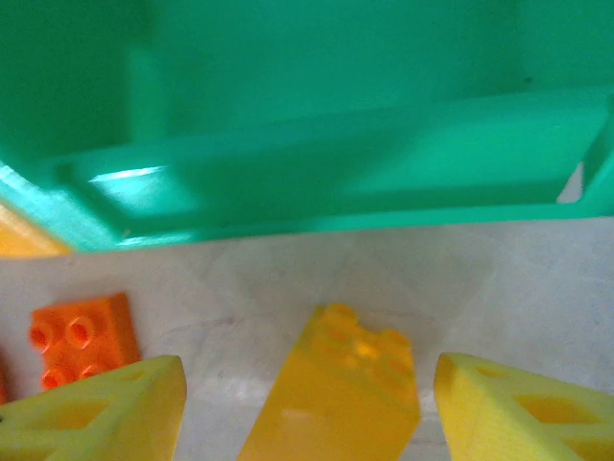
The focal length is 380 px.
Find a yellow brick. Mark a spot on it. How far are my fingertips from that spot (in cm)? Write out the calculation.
Where the fingertips would meet: at (308, 374), depth ≈ 9.3 cm
Yellow brick: at (336, 404), depth ≈ 8.3 cm
Ahead = object depth − fingertip depth = 8.3 − 9.3 = -1.0 cm
Right of the fingertips ≈ 0.6 cm
Down from the fingertips ≈ 0.3 cm
Straight-line distance = √(ahead² + right² + down²) = √((-1.0)² + 0.6² + 0.3²) = 1.2 cm
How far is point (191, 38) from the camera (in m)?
0.107
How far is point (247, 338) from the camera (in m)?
0.121
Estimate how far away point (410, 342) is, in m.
0.109
